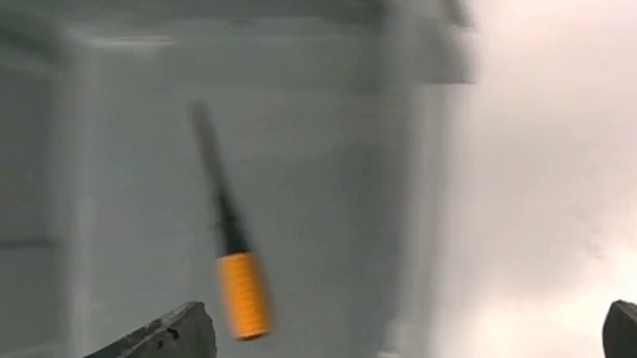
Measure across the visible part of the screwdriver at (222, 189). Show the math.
Actual size ≈ 15.9 cm
Edges: (204, 102), (253, 338)
Apparent size = √((253 - 204)² + (338 - 102)²) = 241 px
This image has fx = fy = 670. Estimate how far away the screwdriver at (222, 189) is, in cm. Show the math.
Depth = focal length · actual size / apparent size = 670 · 15.9 / 241 = 44.2 cm
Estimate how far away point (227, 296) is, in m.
0.436
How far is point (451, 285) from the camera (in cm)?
41.6
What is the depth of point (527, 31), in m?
0.410
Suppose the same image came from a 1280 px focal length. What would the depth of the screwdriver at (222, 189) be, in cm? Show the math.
Depth = focal length · actual size / apparent size = 1280 · 15.9 / 241 = 84.4 cm
